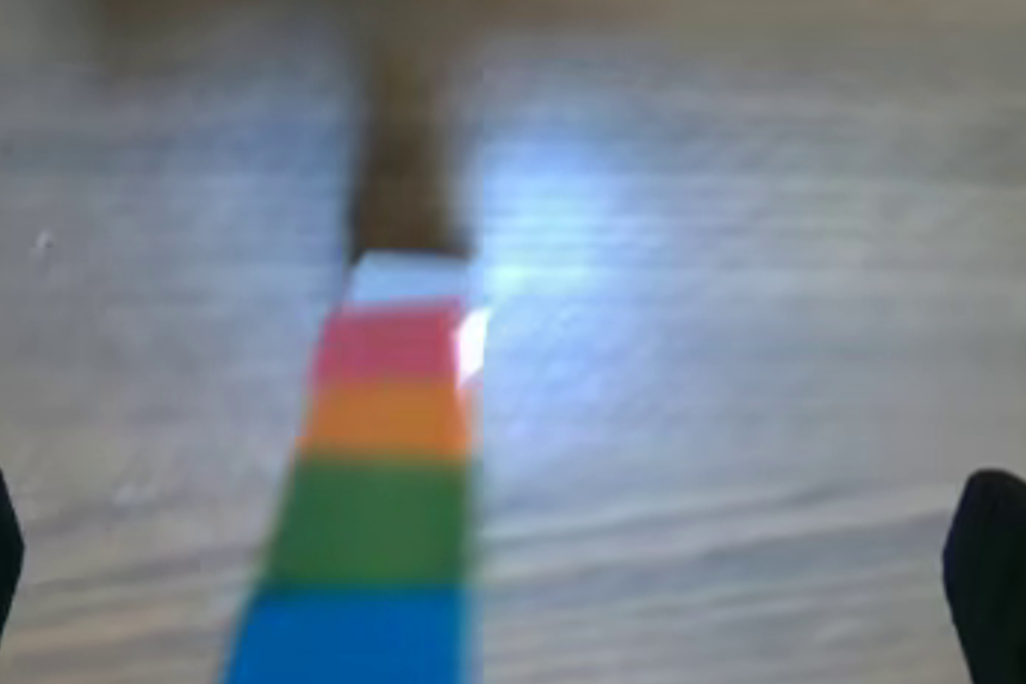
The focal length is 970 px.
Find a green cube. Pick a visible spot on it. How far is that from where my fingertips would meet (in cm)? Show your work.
Where the fingertips would meet: pixel (481, 519), depth: about 9.9 cm
Green cube: pixel (375, 517), depth: about 12.2 cm
Ahead = object depth - fingertip depth = 12.2 - 9.9 = 2.3 cm
Right of the fingertips: about -1.3 cm
Down from the fingertips: about 0.7 cm
Distance = sqrt(ahead^2 + right^2 + down^2) = sqrt(2.3^2 + (-1.3)^2 + 0.7^2) = 2.7 cm
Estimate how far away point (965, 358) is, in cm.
21.9
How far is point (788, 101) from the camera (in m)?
0.198
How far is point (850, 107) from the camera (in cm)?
19.9
